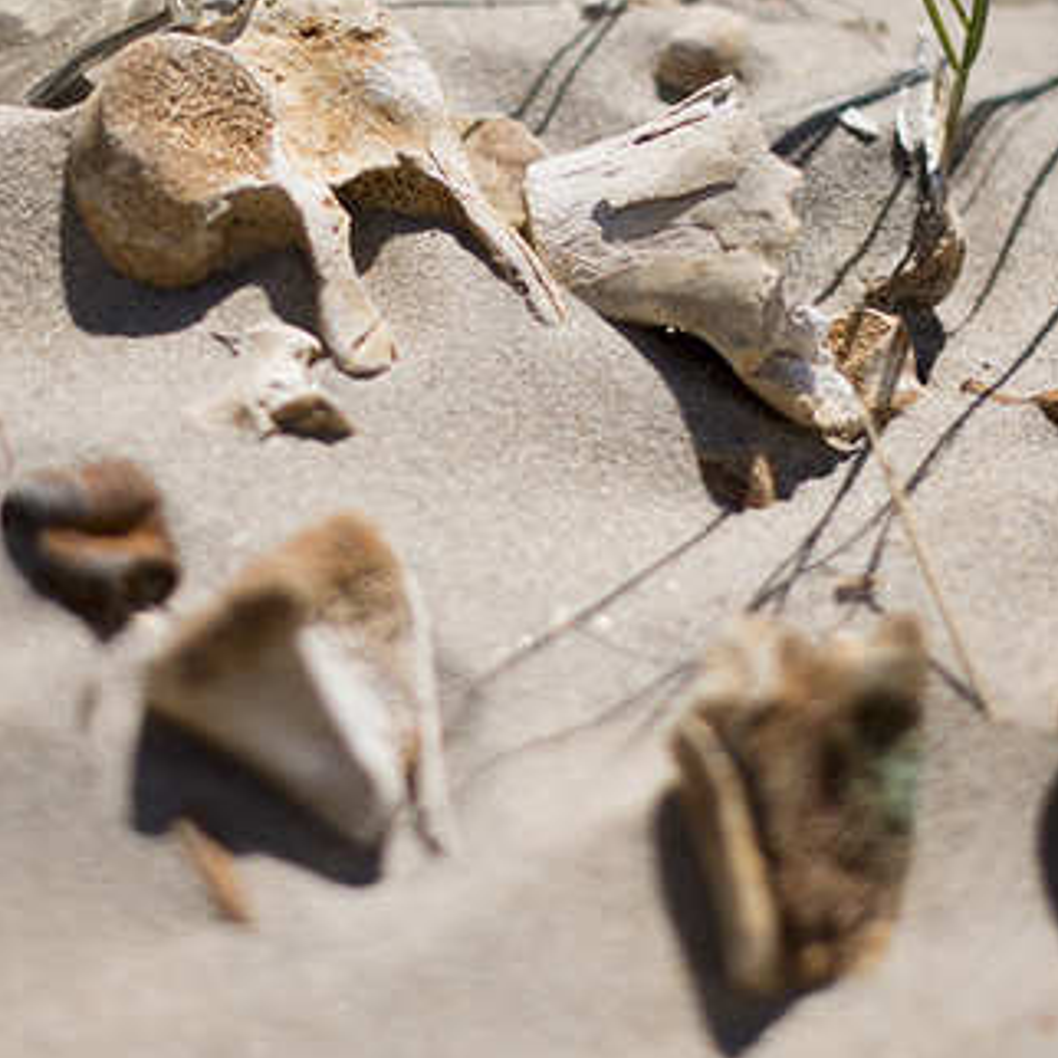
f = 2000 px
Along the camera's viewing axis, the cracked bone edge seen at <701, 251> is 44.1 cm out.
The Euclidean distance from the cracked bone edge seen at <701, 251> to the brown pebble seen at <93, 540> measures 14.7 cm.
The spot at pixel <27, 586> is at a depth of 39.1 cm.
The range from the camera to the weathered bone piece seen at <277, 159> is 44.1 cm.
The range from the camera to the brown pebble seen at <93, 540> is 39.4 cm.
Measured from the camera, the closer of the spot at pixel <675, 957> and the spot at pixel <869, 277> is the spot at pixel <675, 957>.
